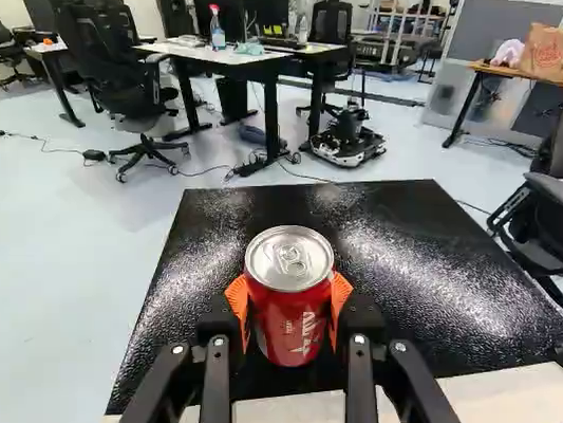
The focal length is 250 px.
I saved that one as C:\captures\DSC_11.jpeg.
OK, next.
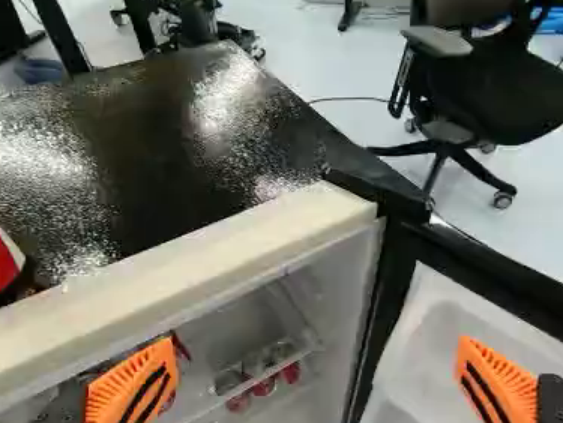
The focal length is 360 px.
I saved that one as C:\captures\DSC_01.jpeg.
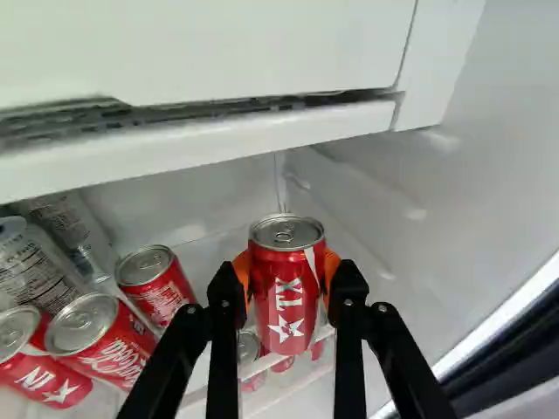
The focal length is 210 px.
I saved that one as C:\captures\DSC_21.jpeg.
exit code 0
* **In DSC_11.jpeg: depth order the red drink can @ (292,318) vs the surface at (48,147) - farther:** The surface at (48,147).
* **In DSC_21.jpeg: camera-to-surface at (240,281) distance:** 0.15 meters.
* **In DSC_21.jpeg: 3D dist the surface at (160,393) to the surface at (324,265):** 0.12 meters.
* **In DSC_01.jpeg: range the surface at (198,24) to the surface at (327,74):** 0.78 meters.
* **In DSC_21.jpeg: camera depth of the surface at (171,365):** 0.09 meters.
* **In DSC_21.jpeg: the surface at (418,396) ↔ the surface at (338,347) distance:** 0.03 meters.
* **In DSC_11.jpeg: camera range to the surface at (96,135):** 2.85 meters.
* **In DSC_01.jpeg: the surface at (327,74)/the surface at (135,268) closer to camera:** The surface at (135,268).
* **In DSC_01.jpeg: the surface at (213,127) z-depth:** 0.39 meters.
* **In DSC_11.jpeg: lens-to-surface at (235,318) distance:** 0.14 meters.
